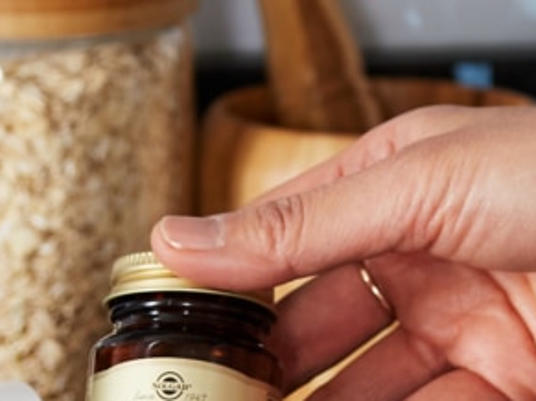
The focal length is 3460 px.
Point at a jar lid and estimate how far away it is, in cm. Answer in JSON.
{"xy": [164, 280], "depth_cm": 83.8}
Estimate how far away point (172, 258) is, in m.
0.832
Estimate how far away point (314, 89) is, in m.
1.113
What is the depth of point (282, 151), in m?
1.084
